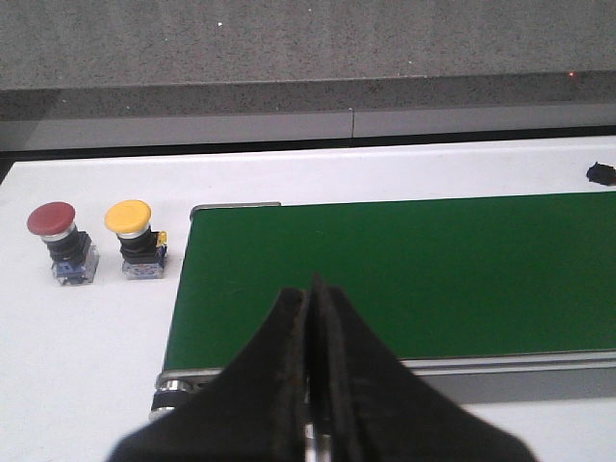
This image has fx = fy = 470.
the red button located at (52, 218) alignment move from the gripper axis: 0.210 m to the left, 0.074 m down
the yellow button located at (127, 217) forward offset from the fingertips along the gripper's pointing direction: 0.279 m
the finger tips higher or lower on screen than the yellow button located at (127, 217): lower
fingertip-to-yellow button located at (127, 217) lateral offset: 0.149 m to the left
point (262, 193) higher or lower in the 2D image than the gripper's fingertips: higher
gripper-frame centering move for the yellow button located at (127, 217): 0.149 m to the left, 0.073 m down
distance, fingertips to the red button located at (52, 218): 0.357 m
